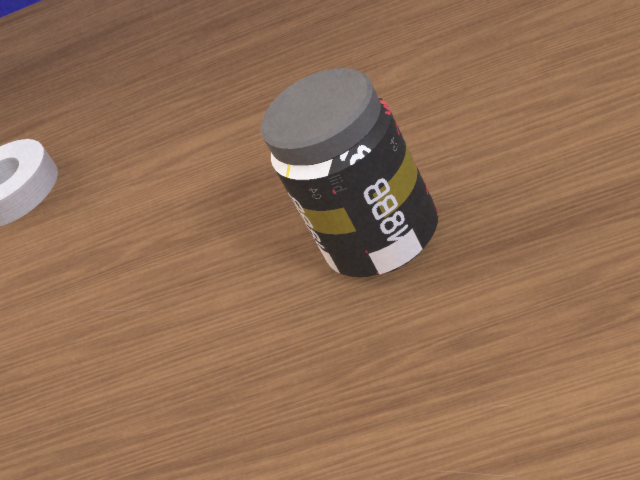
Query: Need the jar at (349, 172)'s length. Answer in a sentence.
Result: The maximum extent of the jar at (349, 172) is roughly 4.3 in.
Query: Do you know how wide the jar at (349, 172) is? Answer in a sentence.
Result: A grasp on the jar at (349, 172) requires a jaw opening of about 2.5 in.
